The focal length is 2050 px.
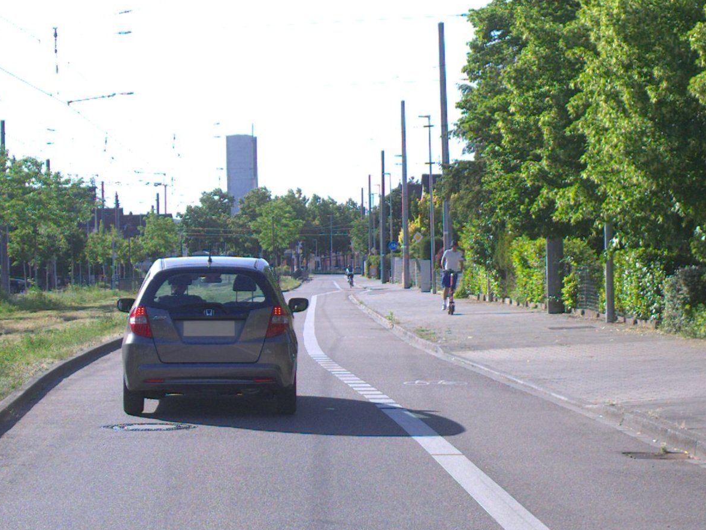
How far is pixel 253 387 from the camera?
1847 cm

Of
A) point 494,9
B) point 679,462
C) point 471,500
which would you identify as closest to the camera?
point 471,500

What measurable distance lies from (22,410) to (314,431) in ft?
9.09

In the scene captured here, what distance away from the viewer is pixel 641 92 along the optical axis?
3021 centimetres

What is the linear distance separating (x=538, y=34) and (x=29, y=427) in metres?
27.2

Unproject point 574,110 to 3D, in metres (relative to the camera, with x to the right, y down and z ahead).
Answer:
(3.89, -2.69, 36.20)

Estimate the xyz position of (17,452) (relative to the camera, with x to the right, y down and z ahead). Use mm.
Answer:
(-2567, 1428, 15615)

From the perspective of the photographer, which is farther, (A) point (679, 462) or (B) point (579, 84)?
(B) point (579, 84)

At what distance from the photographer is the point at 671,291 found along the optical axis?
37153 millimetres

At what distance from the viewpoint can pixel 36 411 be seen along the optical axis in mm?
19508

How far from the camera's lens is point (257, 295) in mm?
20093

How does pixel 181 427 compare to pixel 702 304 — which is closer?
pixel 181 427

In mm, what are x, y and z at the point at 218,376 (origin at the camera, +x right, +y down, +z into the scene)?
(-1216, 999, 18454)

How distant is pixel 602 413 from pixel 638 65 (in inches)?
422

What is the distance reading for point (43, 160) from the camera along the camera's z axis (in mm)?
78257

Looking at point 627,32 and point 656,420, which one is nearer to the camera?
point 656,420

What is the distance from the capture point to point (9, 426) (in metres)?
17.4

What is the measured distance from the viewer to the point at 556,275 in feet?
188

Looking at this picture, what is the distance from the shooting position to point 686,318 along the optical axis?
35.9 m

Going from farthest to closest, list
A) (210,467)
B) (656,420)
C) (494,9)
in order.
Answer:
(494,9)
(656,420)
(210,467)

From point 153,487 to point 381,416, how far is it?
6356 millimetres

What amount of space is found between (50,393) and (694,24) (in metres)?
12.5

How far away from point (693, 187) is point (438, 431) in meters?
13.2
